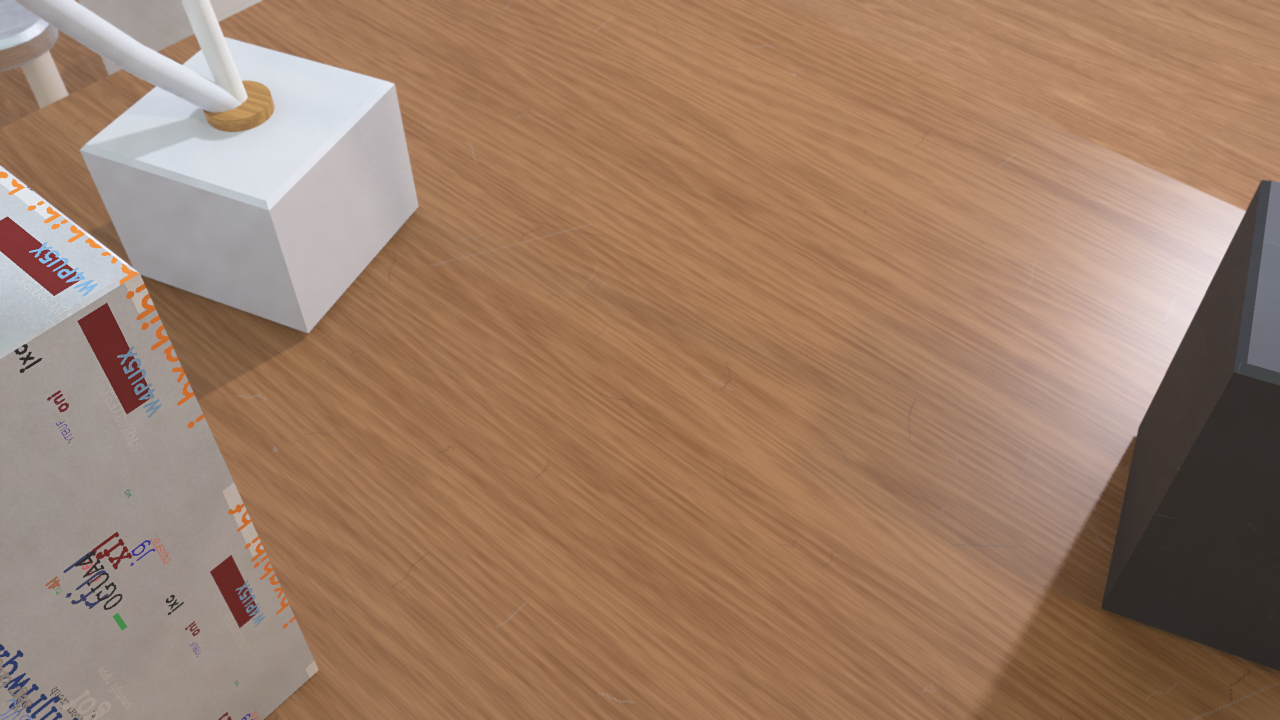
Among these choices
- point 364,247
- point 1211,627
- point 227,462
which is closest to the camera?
point 1211,627

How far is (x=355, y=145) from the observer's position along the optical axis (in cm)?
42.5

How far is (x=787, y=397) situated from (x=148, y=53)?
9.72 inches

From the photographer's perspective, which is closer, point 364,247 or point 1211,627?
point 1211,627

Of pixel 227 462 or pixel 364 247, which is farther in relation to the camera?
pixel 364 247

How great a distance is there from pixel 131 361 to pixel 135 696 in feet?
0.325

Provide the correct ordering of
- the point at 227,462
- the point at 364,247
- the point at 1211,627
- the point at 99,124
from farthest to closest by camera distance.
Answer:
the point at 99,124
the point at 364,247
the point at 227,462
the point at 1211,627

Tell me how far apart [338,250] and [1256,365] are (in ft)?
1.006

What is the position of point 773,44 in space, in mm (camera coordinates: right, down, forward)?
(64, -152, 561)

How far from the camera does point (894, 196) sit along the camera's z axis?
1.594ft

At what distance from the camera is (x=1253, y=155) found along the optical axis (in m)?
1.656

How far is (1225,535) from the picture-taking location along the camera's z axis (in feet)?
1.021

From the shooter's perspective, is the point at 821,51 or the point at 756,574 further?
the point at 821,51

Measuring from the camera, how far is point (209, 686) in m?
0.306

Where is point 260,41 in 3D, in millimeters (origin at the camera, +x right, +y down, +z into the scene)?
(-184, -155, 566)

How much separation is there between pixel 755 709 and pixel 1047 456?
138mm

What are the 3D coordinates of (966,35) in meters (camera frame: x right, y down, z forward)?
(0.521, -0.518, 1.864)

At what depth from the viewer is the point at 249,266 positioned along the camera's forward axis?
41.8 cm

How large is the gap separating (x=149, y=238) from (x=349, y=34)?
0.182 meters

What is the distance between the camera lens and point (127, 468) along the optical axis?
0.246m

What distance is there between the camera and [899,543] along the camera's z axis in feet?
1.222

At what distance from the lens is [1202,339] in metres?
0.331

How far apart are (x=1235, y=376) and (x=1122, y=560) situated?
89 millimetres
